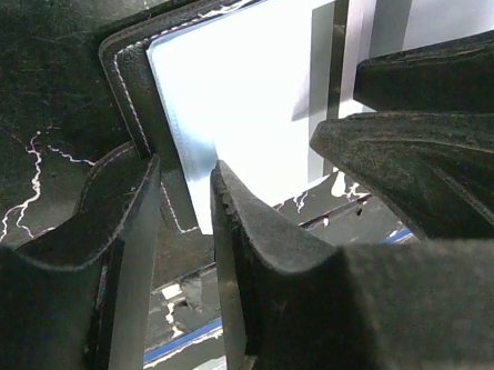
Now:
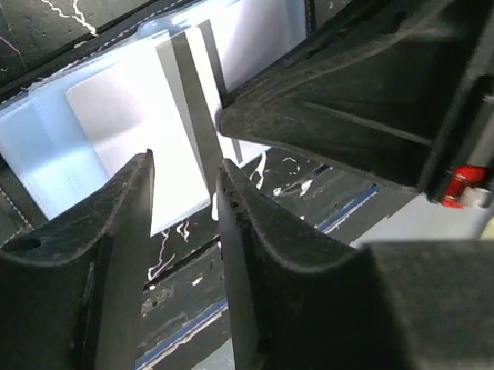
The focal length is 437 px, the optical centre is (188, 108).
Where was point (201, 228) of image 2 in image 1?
[318, 200]
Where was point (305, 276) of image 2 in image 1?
on the gripper
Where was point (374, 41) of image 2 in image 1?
out of view
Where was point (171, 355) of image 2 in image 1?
hidden
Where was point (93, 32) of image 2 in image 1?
out of view
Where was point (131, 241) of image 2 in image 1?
on the gripper
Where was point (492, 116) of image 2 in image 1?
out of view
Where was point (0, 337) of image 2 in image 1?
on the gripper
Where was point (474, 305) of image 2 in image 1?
on the gripper
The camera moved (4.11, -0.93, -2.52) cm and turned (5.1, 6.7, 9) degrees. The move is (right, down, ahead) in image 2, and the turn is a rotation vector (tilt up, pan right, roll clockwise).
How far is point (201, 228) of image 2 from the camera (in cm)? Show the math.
In image 1: (318, 200)
Lens distortion: small
Corrected for the turn = (318, 200) rotated by (-5.1, -6.7, -9) degrees = (282, 220)
Disparity in x = 282 - 201 = 81 px
Pixels from centre = 282 - 188 = 94 px
Depth = (focal length * move right - pixels from centre * move ahead) / disparity = (437 * 4.11 - 94 * (-2.52)) / 81 = (1796.07 - (-236.88)) / 81 = 2032.95 / 81 = 25.1 cm
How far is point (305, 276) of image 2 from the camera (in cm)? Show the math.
In image 1: it moves with the camera, so can't triangulate
Depth ~ 4.3 cm
